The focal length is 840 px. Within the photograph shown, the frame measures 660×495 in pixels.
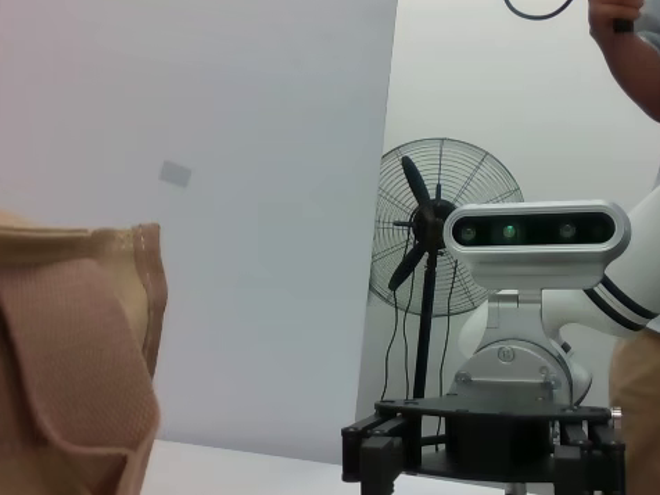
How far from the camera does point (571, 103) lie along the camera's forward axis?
7.939 feet

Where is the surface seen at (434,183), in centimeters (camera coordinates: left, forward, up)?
(-30.9, 248.5, 18.9)

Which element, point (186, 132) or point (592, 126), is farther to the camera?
point (592, 126)

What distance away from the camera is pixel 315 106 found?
2.782ft

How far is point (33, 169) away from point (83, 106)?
0.273 feet

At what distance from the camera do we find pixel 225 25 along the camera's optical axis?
855mm

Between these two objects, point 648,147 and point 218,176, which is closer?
point 218,176

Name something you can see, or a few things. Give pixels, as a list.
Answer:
- standing fan (437,233)

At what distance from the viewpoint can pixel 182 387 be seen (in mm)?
860

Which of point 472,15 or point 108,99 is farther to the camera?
point 472,15

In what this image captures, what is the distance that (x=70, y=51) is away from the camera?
0.870 metres

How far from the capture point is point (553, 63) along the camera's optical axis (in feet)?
7.941

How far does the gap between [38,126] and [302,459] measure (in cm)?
43.3

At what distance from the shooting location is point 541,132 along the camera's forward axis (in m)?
2.426

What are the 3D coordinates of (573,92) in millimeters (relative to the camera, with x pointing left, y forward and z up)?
(-696, 2419, 445)

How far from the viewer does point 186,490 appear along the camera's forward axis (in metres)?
0.722

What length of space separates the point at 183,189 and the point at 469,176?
171.0cm

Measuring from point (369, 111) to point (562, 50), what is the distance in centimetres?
174.7
